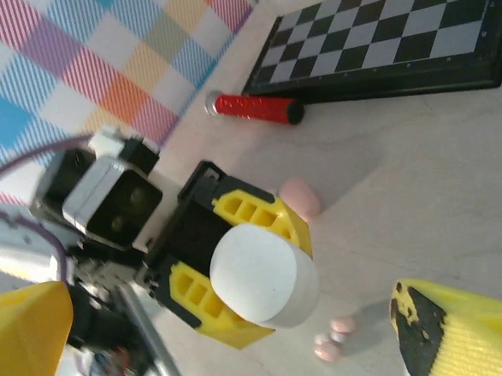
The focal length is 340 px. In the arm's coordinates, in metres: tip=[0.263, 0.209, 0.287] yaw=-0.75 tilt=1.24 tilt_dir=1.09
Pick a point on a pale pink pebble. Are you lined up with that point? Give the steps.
Pale pink pebble: pixel (302, 196)
Going straight down, the gripper lands: below the image
Offset right in the image ≈ -0.083 m
Offset up in the image ≈ 0.207 m
Image right, in the arm's axes = (cos(yaw), sin(yaw)) = (cos(-0.75), sin(-0.75)) = (0.732, -0.682)
Image up, in the arm's axes = (-sin(yaw), cos(yaw)) = (0.682, 0.732)
Move = offset right × image right + offset up × image up = -0.083 × (0.732, -0.682) + 0.207 × (0.682, 0.732) = (0.080, 0.208) m
Target = tip + move = (0.263, 0.209) + (0.080, 0.208) = (0.343, 0.417) m
Length of the move = √(0.080² + 0.208²) = 0.223 m
Lined up (within 0.02 m)? 0.223 ≥ 0.02, so no
